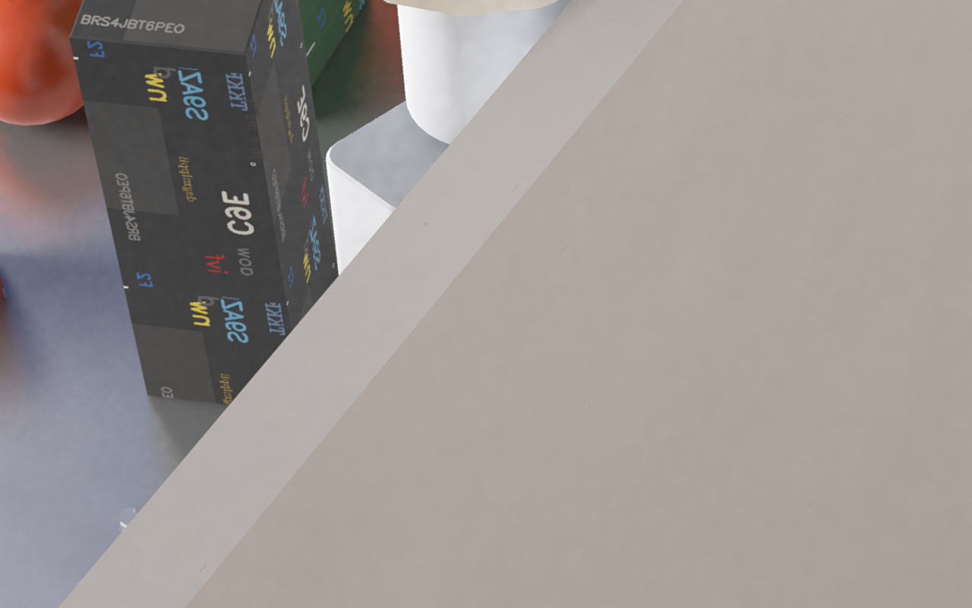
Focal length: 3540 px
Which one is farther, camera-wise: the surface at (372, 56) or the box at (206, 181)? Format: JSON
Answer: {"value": "surface at (372, 56)"}
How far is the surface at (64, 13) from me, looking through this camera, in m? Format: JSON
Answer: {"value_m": 1.49}
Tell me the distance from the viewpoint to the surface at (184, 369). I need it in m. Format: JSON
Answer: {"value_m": 1.41}
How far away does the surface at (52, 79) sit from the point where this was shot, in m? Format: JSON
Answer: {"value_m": 1.49}
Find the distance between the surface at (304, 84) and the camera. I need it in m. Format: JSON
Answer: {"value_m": 1.36}
